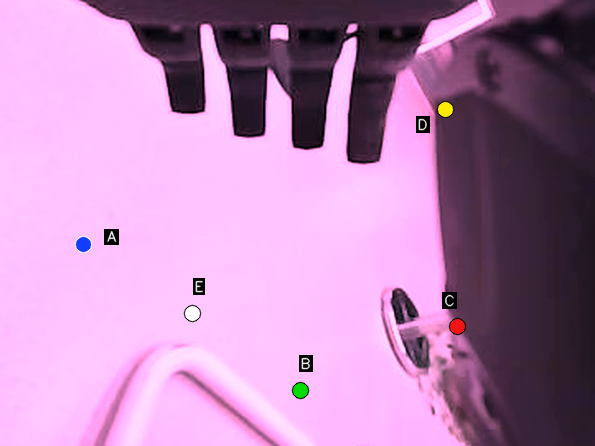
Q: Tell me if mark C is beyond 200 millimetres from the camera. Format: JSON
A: {"value": false}
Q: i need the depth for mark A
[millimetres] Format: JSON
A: {"value_mm": 709}
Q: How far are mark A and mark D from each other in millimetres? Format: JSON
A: {"value_mm": 713}
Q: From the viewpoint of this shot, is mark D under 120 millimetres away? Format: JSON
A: {"value": true}
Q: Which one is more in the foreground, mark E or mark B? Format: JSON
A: {"value": "mark E"}
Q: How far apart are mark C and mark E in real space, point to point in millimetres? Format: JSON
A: {"value_mm": 798}
